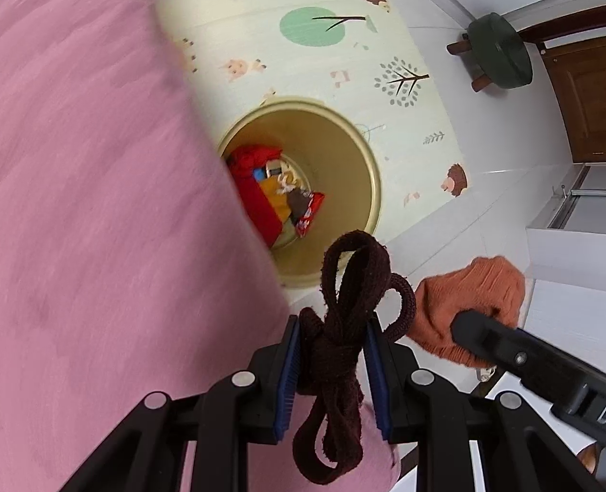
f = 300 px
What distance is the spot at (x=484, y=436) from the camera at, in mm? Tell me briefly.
Measured from the camera, the spot at (x=484, y=436) is 55 millimetres away.
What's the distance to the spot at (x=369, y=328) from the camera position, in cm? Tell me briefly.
The spot at (x=369, y=328) is at a depth of 9.9 centimetres.
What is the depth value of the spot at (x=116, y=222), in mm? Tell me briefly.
The z-distance from the camera to the spot at (x=116, y=222) is 124 millimetres.
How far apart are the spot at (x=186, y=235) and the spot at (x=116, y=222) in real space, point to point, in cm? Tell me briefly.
Measured in 3D, the distance from the spot at (x=186, y=235) to the spot at (x=116, y=222) is 3.8 centimetres.
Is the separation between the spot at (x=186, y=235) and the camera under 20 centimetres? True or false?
true
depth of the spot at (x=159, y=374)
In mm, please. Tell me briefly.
In camera coordinates, the spot at (x=159, y=374) has a depth of 131 millimetres.
